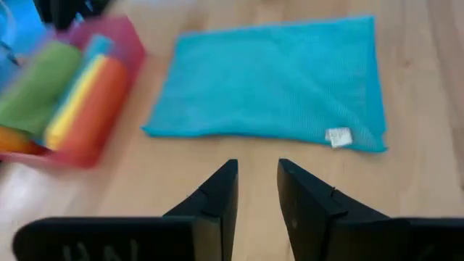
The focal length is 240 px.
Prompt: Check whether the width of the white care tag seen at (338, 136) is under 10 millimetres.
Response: No.

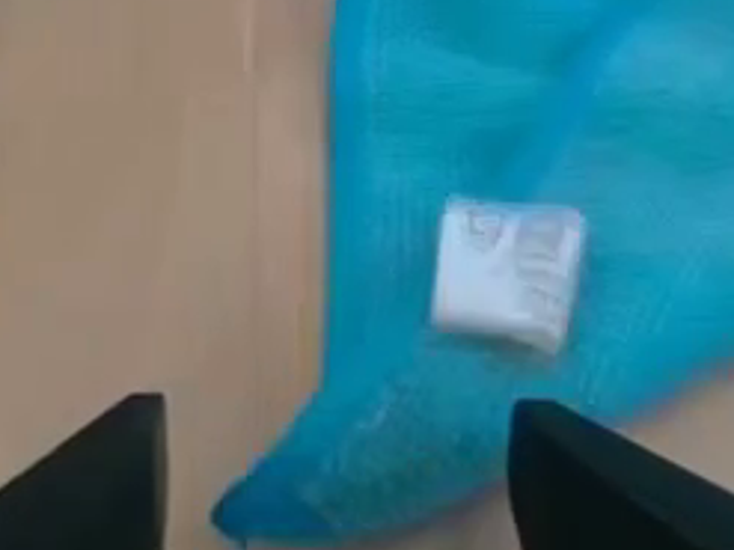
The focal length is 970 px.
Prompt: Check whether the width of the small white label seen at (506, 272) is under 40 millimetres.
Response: Yes.

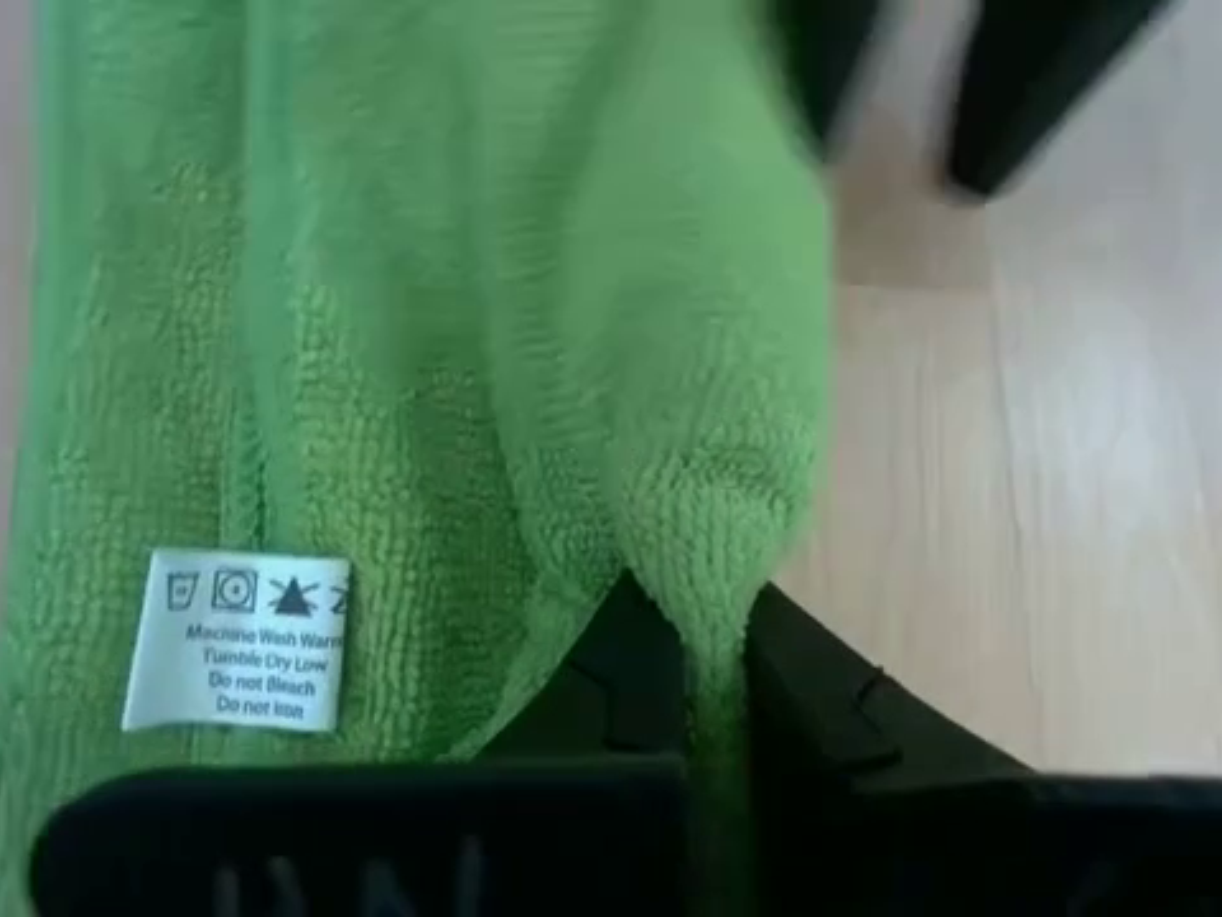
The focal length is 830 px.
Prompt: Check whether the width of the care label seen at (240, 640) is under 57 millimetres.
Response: Yes.

